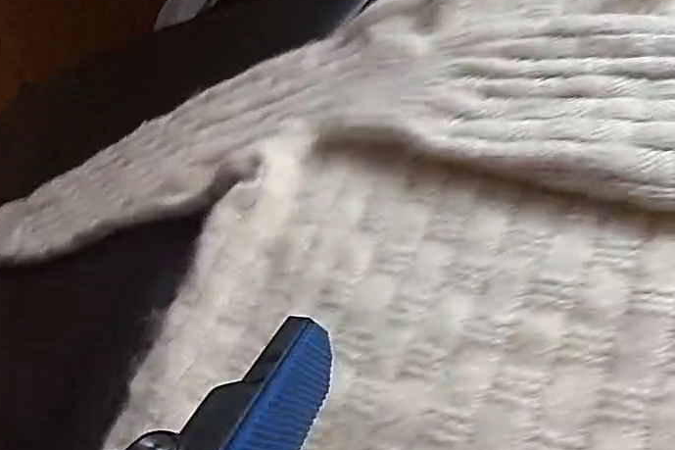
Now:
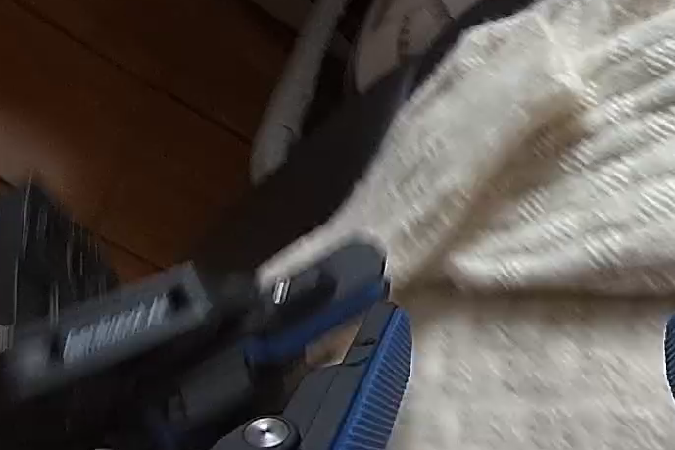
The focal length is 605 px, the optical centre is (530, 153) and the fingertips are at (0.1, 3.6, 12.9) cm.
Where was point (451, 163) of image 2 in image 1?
[425, 57]
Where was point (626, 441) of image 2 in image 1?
[538, 297]
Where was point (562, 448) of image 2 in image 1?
[473, 290]
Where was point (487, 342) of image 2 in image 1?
[416, 199]
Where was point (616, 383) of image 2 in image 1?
[538, 252]
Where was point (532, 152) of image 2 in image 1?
[507, 71]
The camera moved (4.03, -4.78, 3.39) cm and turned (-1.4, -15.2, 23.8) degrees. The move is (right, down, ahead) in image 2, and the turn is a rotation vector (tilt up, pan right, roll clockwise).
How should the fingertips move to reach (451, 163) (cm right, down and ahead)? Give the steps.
Same point in image 1: (425, 57)
Lens distortion: small
Corrected for the turn = (425, 57) rotated by (1.4, 15.2, -23.8) degrees = (550, 61)
Parallax in y = 61 - 163 = -102 px
Pixels from centre = 61 - 153 = -92 px
Depth = (focal length * move down - pixels from centre * move ahead) / parallax = (605 * (-4.78) - (-92) * 3.39) / (-102) = (-2891.9 - (-311.88)) / (-102) = -2580.02 / (-102) = 25.3 cm
Right of the camera = (x - centre x) * depth / focal length = (451 - 530) * 25.3 / 605 = -3.3 cm
Down from the camera = (y - centre y) * depth / focal length = (163 - 153) * 25.3 / 605 = 0.4 cm
Offset = (right, down, depth) - fingertips = (-3.3, 0.4, 25.3) - (0.1, 3.6, 12.9) = (-3.4, -3.2, 12.4) cm
Between the fingers? no
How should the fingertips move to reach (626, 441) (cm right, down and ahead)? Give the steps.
Same point in image 1: (538, 297)
Lens distortion: too large to triangulate
Estimated depth ~ 13.9 cm
Right of the camera ~ 2.4 cm
Down from the camera ~ 7.3 cm
Offset = (right, down, depth) - fingertips = (2.4, 7.3, 13.9) - (0.1, 3.6, 12.9) = (2.3, 3.7, 1.0) cm
Between the fingers? no
